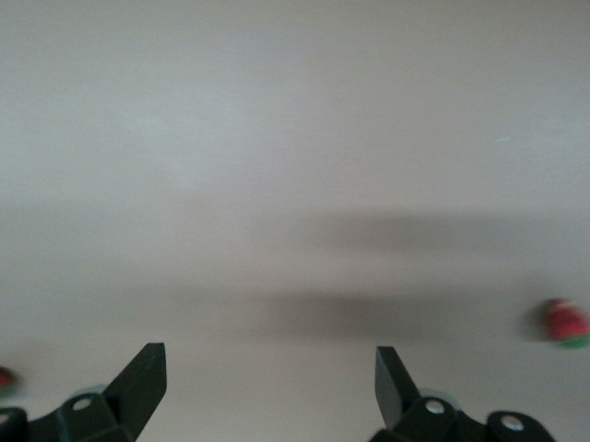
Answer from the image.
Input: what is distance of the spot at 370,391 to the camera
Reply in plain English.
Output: Estimated at 12 inches.
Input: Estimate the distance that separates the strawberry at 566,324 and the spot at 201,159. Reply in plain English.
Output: Straight line: 13 inches.
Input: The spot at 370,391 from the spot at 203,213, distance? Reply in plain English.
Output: About 8 inches, straight-line.
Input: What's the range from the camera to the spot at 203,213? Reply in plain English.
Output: About 12 inches from the camera.
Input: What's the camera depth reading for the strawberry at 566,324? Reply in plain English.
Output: 11 inches.
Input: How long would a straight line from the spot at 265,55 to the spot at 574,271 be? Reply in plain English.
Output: Close to 12 inches.
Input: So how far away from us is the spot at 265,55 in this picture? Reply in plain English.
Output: Roughly 11 inches.
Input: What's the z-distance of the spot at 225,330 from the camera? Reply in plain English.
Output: Its depth is about 12 inches.
